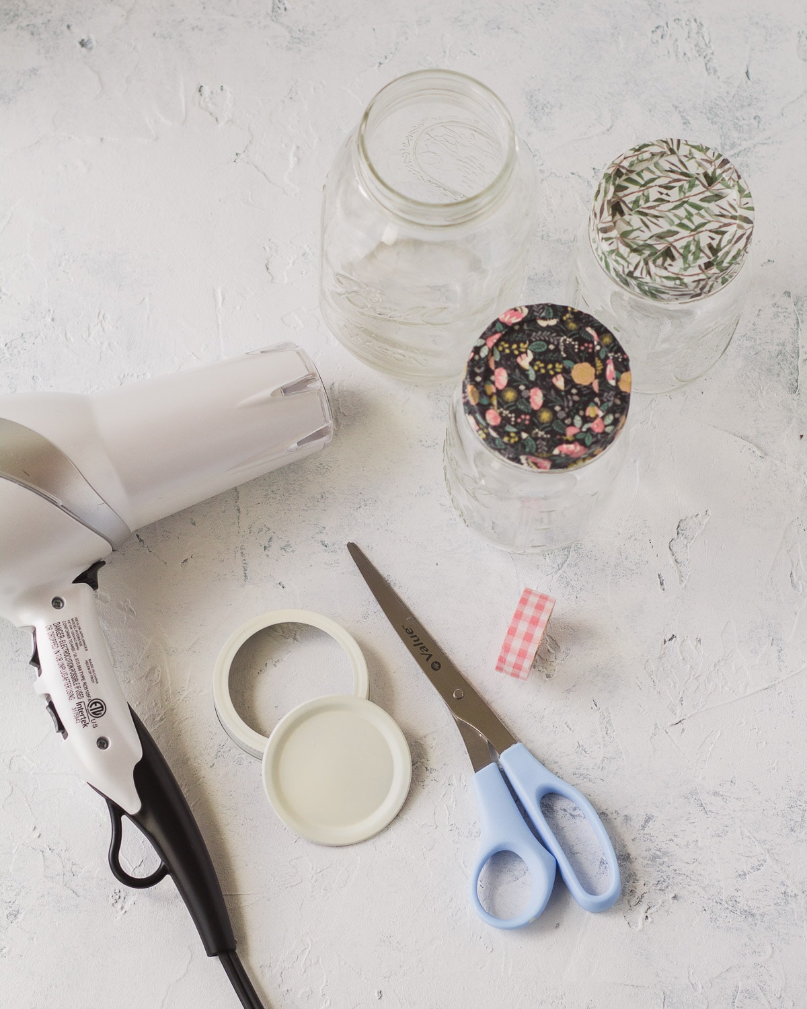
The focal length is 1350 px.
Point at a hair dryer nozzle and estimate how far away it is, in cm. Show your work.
Location: (210, 430)
Edges: (79, 466), (323, 387)
Size in the image = sqrt((323 - 79)^2 + (466 - 387)^2) = 256 px
True size ≈ 12.0 cm
Distance = focal length * true size / size in the image = 1350 * 12.0 / 256 = 63.3 cm
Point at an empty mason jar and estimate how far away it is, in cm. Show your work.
Location: (427, 224)
Edges: (397, 372), (454, 72)
Size in the image = sqrt((454 - 397)^2 + (372 - 72)^2) = 305 px
True size ≈ 14.2 cm
Distance = focal length * true size / size in the image = 1350 * 14.2 / 305 = 62.9 cm
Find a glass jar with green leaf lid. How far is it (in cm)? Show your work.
Location: (667, 258)
Edges: (659, 391), (673, 139)
Size in the image = sqrt((673 - 659)^2 + (391 - 139)^2) = 252 px
True size ≈ 11.1 cm
Distance = focal length * true size / size in the image = 1350 * 11.1 / 252 = 59.5 cm
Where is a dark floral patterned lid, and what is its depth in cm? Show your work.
Location: (547, 387)
Edges: (466, 373), (629, 399)
Size in the image = sqrt((629 - 466)^2 + (399 - 373)^2) = 165 px
True size ≈ 6.9 cm
Distance = focal length * true size / size in the image = 1350 * 6.9 / 165 = 56.5 cm
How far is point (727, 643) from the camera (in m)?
0.66
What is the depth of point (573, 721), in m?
0.65
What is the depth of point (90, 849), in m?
0.64
